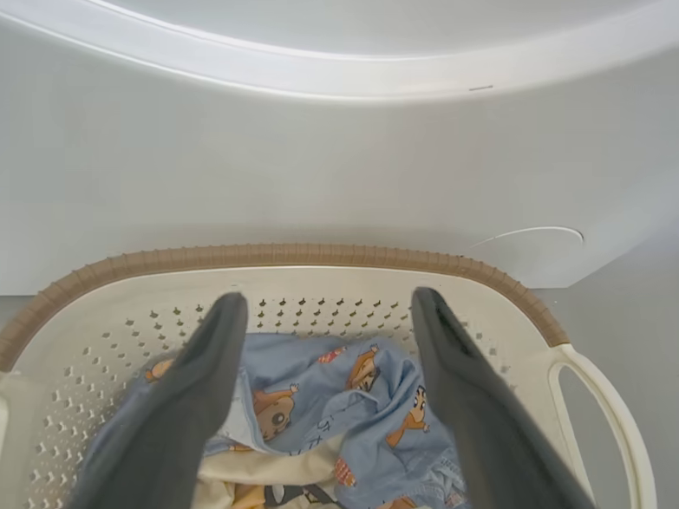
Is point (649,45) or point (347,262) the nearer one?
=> Point (649,45)
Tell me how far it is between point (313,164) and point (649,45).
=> 145 mm
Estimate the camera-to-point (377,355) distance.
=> 276 mm
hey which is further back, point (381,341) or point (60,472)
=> Point (381,341)
